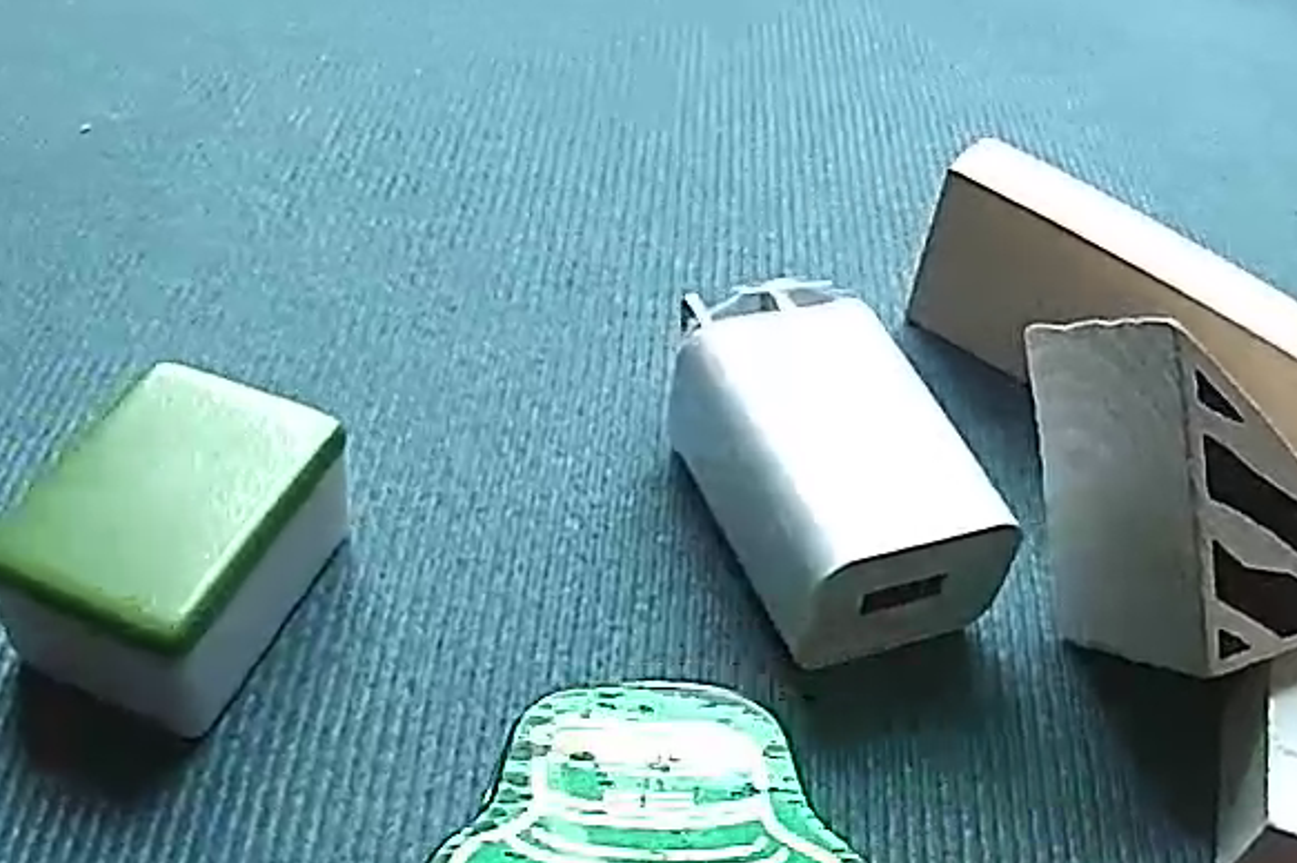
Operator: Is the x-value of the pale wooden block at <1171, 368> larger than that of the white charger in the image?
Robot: yes
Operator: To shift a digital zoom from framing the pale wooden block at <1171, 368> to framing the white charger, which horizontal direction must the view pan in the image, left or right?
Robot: left
